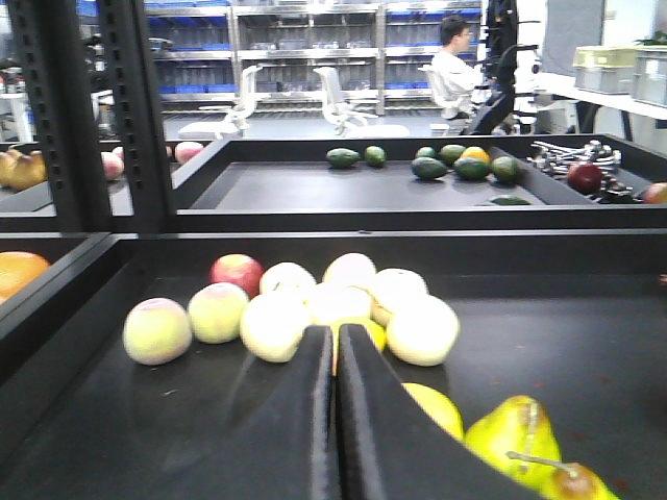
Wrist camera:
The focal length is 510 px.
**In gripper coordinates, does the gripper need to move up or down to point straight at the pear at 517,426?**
down

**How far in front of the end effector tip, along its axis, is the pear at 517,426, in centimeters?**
22.0 centimeters

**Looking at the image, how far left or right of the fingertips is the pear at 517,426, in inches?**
right: 5.8 inches

